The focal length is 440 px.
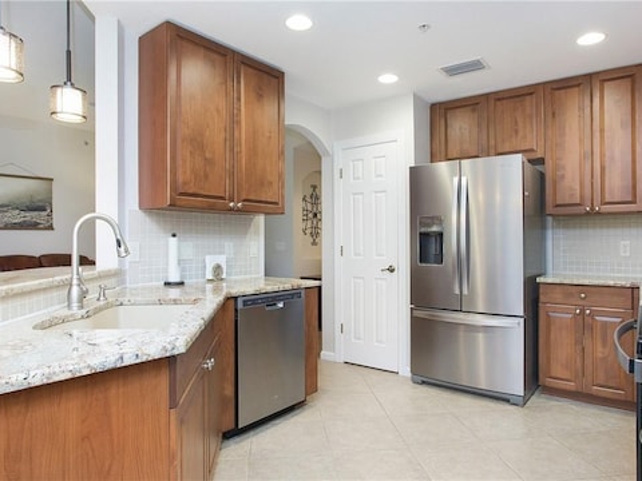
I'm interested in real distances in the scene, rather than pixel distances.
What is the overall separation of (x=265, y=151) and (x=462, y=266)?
5.32 ft

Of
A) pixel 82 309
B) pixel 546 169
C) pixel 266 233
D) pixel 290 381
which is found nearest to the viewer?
pixel 82 309

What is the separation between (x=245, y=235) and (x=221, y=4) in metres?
1.60

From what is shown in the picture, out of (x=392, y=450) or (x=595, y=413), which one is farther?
(x=595, y=413)

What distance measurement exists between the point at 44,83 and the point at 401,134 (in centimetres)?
358

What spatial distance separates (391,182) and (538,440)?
2162mm

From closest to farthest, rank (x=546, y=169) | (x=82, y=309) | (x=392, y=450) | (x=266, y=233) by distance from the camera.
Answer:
(x=82, y=309) → (x=392, y=450) → (x=546, y=169) → (x=266, y=233)

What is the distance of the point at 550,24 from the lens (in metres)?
2.45

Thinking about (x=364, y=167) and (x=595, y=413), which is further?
(x=364, y=167)

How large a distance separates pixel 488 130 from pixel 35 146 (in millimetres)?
5471

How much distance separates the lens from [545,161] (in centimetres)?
335

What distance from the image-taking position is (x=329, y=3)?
2.25m

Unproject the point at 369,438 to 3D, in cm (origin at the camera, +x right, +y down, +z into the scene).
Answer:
(28, 114, 251)

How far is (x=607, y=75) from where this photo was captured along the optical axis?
306 centimetres

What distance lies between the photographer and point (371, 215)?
384cm

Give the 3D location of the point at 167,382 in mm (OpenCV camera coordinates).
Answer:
(-420, 391, 1210)

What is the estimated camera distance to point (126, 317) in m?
2.07

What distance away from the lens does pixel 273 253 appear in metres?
6.07

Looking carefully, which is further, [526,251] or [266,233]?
[266,233]

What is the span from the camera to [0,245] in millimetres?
5392

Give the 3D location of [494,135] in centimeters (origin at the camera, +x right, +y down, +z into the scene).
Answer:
(142, -86, 354)

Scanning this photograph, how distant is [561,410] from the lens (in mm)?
2877

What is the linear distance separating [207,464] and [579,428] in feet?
7.17
